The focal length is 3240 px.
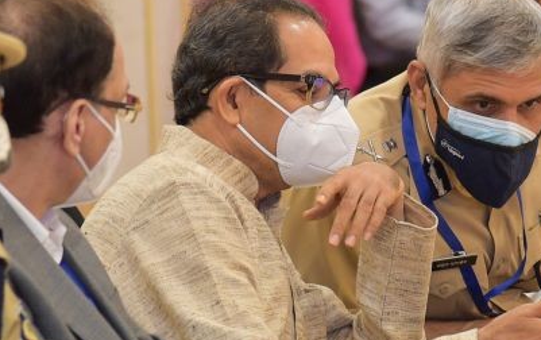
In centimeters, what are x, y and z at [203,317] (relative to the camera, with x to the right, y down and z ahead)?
(-10, 21, 464)

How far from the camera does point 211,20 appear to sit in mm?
5124

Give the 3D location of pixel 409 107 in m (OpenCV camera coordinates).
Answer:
(0.24, -0.11, 5.68)

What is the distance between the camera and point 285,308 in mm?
4965

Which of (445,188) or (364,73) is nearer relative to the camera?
(445,188)

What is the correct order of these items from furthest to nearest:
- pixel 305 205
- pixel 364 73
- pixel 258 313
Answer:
pixel 364 73
pixel 305 205
pixel 258 313

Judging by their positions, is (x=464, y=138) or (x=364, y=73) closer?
(x=464, y=138)

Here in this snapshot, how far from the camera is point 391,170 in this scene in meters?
5.33

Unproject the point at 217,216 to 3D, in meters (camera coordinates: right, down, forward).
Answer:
(-0.08, 0.07, 4.79)

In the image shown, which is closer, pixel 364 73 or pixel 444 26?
pixel 444 26

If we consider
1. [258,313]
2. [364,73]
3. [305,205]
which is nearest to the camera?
[258,313]

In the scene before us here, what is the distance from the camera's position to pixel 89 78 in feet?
13.5

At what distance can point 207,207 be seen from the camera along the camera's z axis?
4.79 meters

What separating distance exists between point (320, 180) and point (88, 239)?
605 millimetres

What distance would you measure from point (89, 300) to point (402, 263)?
0.96 meters

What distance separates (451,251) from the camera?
5555mm

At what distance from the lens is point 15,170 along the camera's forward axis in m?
4.07

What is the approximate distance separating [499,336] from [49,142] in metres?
0.89

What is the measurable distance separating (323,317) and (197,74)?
0.45 metres

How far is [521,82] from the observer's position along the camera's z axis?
5323 millimetres

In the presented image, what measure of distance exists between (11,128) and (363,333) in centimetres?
124

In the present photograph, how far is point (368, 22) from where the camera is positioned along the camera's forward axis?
1169cm

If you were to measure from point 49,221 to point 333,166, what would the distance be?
1.08 m
